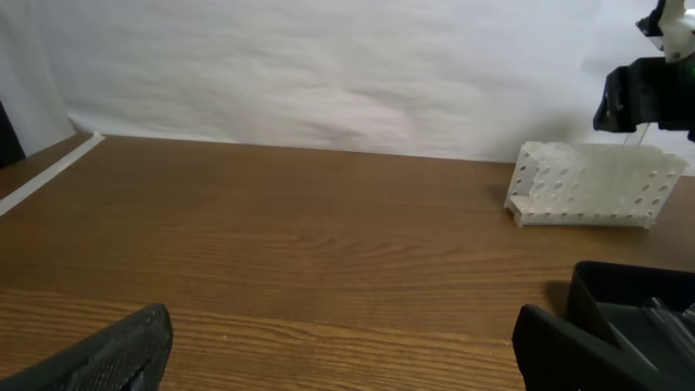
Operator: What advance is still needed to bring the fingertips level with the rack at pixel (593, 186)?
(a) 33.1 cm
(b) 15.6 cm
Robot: a
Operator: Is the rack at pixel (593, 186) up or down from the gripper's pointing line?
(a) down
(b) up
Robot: a
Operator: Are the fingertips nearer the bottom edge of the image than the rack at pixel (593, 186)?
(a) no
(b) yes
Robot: b
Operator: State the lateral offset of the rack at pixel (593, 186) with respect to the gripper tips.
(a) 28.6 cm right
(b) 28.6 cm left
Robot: a
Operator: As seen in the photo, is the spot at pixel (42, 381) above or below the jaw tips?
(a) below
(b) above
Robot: a
